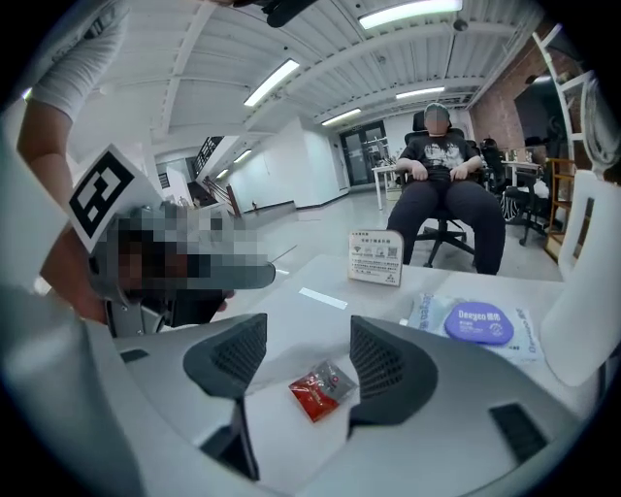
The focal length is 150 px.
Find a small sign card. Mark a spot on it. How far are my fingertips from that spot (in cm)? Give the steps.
Where the fingertips would meet: at (298, 315), depth ≈ 10.7 cm
Small sign card: at (375, 250), depth ≈ 29.0 cm
Forward = object depth - fingertip depth = 29.0 - 10.7 = 18.3 cm
Right of the fingertips ≈ 15.0 cm
Down from the fingertips ≈ -4.4 cm
Distance = √(forward² + right² + down²) = √(18.3² + 15.0² + (-4.4)²) = 24.1 cm
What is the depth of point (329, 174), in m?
4.579
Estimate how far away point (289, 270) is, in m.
1.359
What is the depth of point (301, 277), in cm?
40.2
